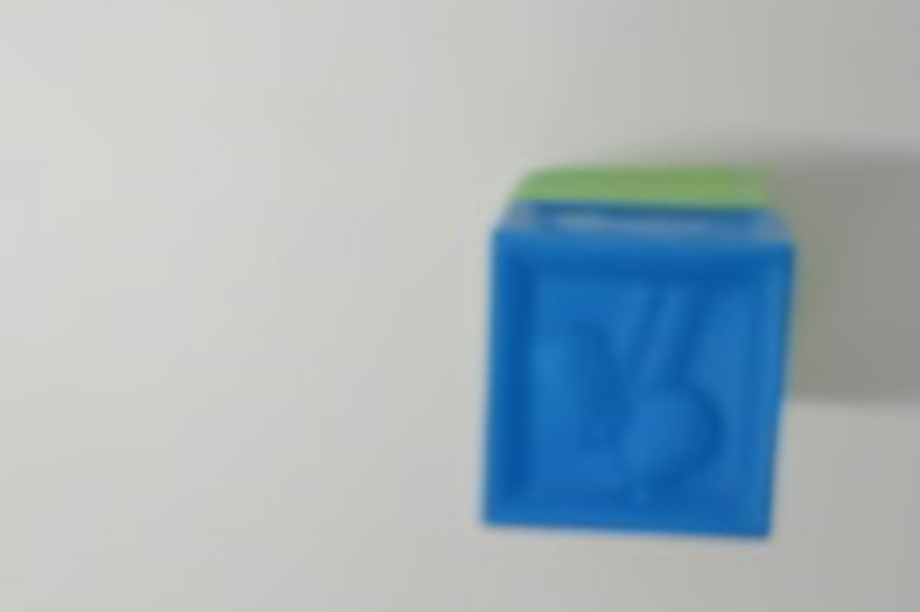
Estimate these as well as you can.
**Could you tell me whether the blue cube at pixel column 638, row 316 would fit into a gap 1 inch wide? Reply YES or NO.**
NO

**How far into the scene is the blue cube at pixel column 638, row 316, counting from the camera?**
12.3 inches

